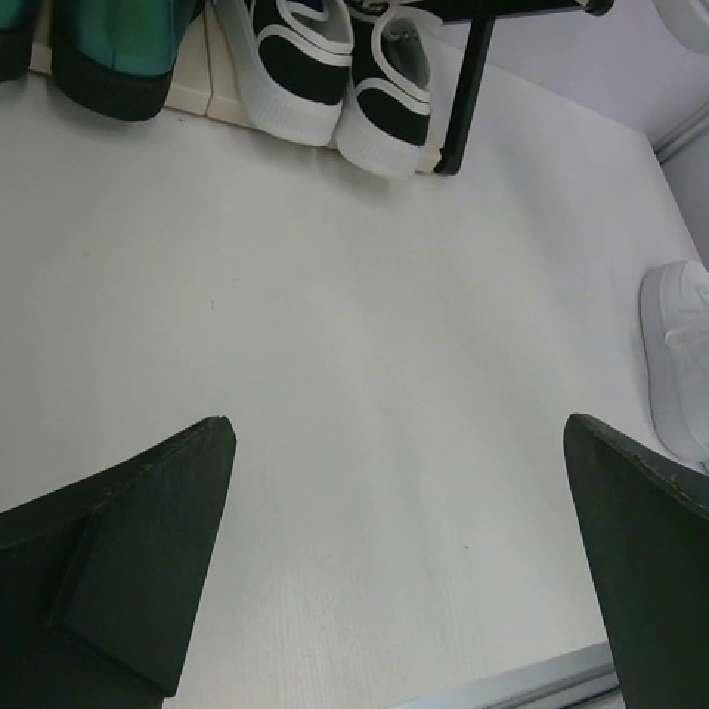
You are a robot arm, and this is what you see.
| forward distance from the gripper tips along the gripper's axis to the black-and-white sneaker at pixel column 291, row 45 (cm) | 36 |
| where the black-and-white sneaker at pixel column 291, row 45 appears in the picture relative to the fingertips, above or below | above |
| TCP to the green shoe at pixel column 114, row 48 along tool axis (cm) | 29 |
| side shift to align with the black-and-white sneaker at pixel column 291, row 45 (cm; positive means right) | -8 |
